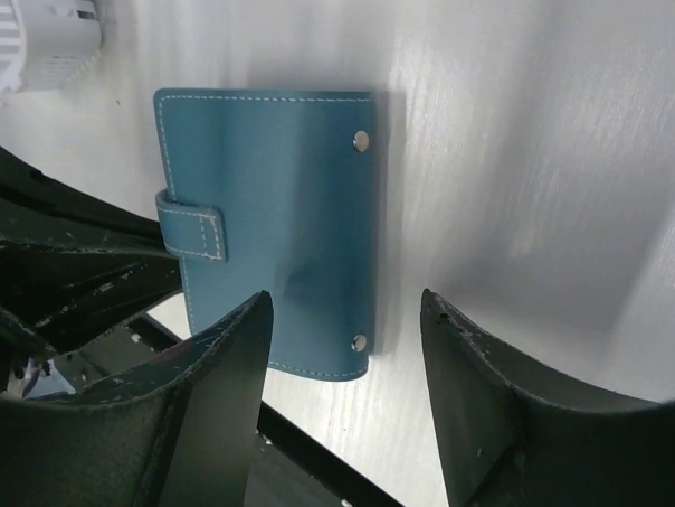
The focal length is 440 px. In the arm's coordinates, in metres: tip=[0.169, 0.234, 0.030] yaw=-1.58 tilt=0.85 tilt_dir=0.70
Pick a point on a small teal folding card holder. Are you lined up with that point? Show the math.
Small teal folding card holder: pixel (264, 202)
Spot straight below the gripper: (365, 291)
Error right in the picture ≈ -0.030 m
Error up in the picture ≈ 0.032 m
Picture right, in the arm's axes = (cos(yaw), sin(yaw)) = (cos(-1.58), sin(-1.58)) = (-0.009, -1.000)
Picture up, in the arm's axes = (-sin(yaw), cos(yaw)) = (1.000, -0.009)
Move = error right · picture right + error up · picture up = -0.030 · (-0.009, -1.000) + 0.032 · (1.000, -0.009) = (0.032, 0.030) m
New position = tip + move = (0.169, 0.234) + (0.032, 0.030) = (0.201, 0.264) m
Distance to move = √(0.032² + 0.030²) = 0.044 m
Lined up (within 0.02 m)? 0.044 ≥ 0.02, so no
